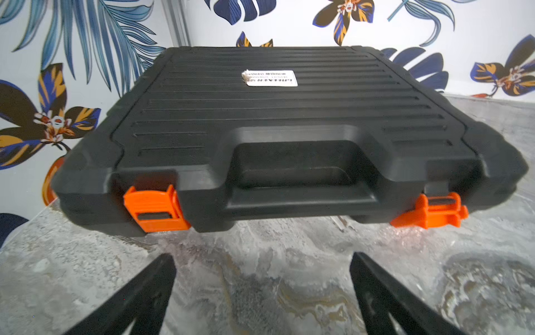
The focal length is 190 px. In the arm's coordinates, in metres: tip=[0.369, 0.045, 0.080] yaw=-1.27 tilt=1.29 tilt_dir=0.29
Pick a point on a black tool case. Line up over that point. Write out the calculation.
Black tool case: at (340, 144)
Going straight down, the gripper lands at: (260, 301)
Gap right in the image: about 0.068 m
Gap up in the image: about 0.093 m
Image right, in the arm's axes = (cos(yaw), sin(yaw)) = (cos(-1.27), sin(-1.27)) = (0.296, -0.955)
Image up, in the arm's axes = (-sin(yaw), cos(yaw)) = (0.955, 0.296)
Move = gap right * image right + gap up * image up = 0.068 * (0.296, -0.955) + 0.093 * (0.955, 0.296) = (0.109, -0.037) m
Goal = tip + move = (0.369, 0.045) + (0.109, -0.037) = (0.478, 0.008) m
Distance to move = sqrt(0.109^2 + (-0.037)^2) = 0.115 m
Lined up before moving (within 0.02 m)? 0.115 >= 0.02, so no
